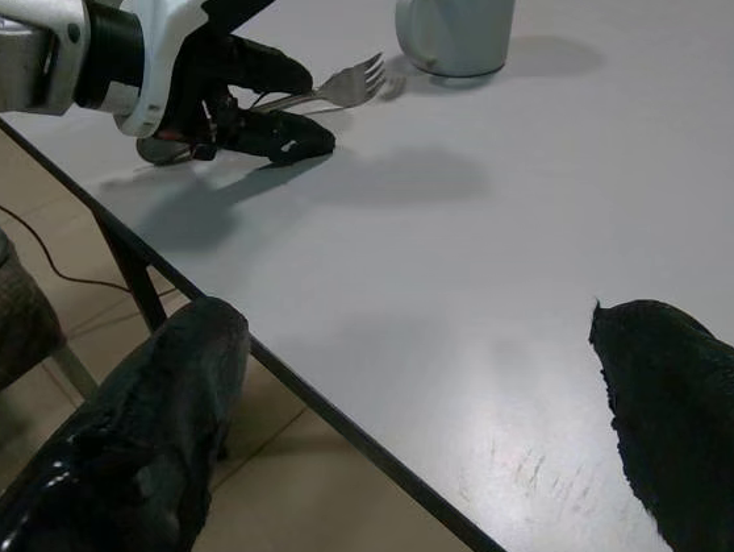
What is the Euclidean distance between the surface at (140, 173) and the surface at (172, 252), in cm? 8.6
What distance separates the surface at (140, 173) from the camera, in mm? 341
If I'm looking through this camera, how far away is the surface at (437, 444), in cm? 19.6
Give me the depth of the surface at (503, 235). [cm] 26.9
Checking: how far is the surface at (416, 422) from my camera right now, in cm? 20.4
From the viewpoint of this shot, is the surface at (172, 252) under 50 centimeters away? yes
